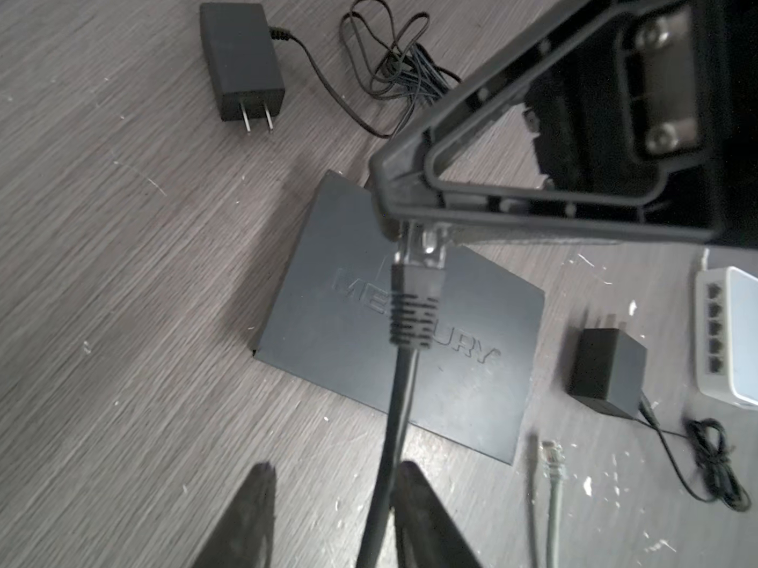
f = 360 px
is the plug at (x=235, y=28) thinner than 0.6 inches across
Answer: no
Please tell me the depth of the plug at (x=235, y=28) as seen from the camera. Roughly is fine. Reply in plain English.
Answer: About 8 inches from the camera.
